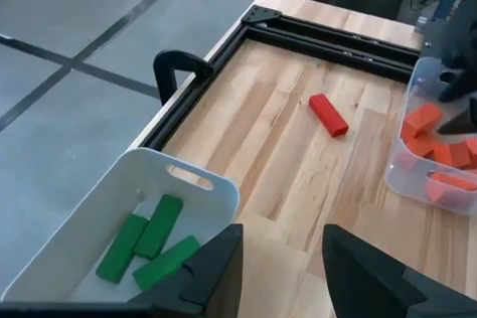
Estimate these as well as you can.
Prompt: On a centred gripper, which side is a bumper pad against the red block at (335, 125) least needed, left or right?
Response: left

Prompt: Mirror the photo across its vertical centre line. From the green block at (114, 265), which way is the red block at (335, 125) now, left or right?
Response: left

